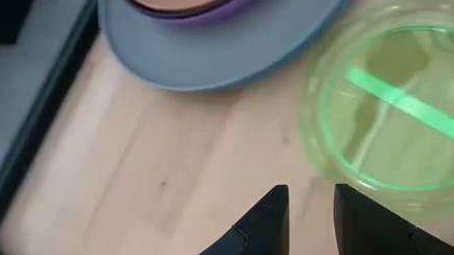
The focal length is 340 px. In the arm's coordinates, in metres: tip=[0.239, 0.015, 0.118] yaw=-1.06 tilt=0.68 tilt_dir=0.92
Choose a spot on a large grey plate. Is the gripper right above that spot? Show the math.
Large grey plate: pixel (216, 57)
Spot straight below the gripper: (351, 220)
Offset right in the image ~ -0.106 m
Offset up in the image ~ 0.138 m
Image right, in the arm's axes = (cos(yaw), sin(yaw)) = (cos(-1.06), sin(-1.06)) = (0.489, -0.872)
Image up, in the arm's axes = (-sin(yaw), cos(yaw)) = (0.872, 0.489)
Move = offset right * image right + offset up * image up = -0.106 * (0.489, -0.872) + 0.138 * (0.872, 0.489) = (0.069, 0.160) m
Target = tip + move = (0.239, 0.015) + (0.069, 0.160) = (0.308, 0.175) m
Distance to move = sqrt(0.069**2 + 0.160**2) = 0.174 m
Lined up (within 0.02 m)? 0.174 >= 0.02, so no
